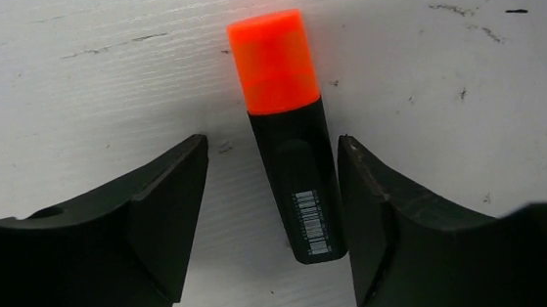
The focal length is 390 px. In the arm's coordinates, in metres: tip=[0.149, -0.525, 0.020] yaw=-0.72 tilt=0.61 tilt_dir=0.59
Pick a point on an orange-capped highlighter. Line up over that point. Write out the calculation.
Orange-capped highlighter: pixel (290, 154)
Going straight down, the gripper lands at: (270, 141)
Gap right in the picture ≈ 0.005 m
Gap up in the picture ≈ 0.000 m
Picture right, in the arm's axes = (cos(yaw), sin(yaw)) = (cos(-0.72), sin(-0.72)) = (0.752, -0.659)
Picture up, in the arm's axes = (-sin(yaw), cos(yaw)) = (0.659, 0.752)
Move = gap right * picture right + gap up * picture up = 0.005 * (0.752, -0.659) + 0.000 * (0.659, 0.752) = (0.004, -0.003) m
Goal = tip + move = (0.149, -0.525) + (0.004, -0.003) = (0.153, -0.528) m
Distance to move = sqrt(0.004^2 + (-0.003)^2) = 0.005 m
Lined up before the move (within 0.02 m)? 0.005 < 0.02, so yes
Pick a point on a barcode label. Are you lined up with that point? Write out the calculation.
Barcode label: pixel (311, 221)
Going straight down, the gripper lands at: (270, 141)
Gap right in the picture ≈ 0.014 m
Gap up in the picture ≈ -0.029 m
Picture right, in the arm's axes = (cos(yaw), sin(yaw)) = (cos(-0.72), sin(-0.72)) = (0.752, -0.659)
Picture up, in the arm's axes = (-sin(yaw), cos(yaw)) = (0.659, 0.752)
Move = gap right * picture right + gap up * picture up = 0.014 * (0.752, -0.659) + (-0.029) * (0.659, 0.752) = (-0.009, -0.031) m
Goal = tip + move = (0.149, -0.525) + (-0.009, -0.031) = (0.140, -0.556) m
Distance to move = sqrt((-0.009)^2 + (-0.031)^2) = 0.032 m
Lined up (within 0.02 m)? 0.032 >= 0.02, so no
